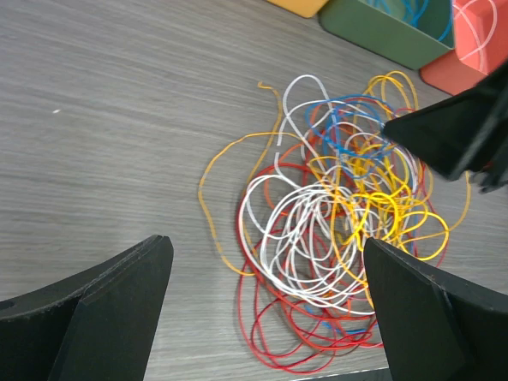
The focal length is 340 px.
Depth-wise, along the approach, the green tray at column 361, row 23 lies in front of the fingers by 33.6cm.
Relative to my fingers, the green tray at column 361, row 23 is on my right.
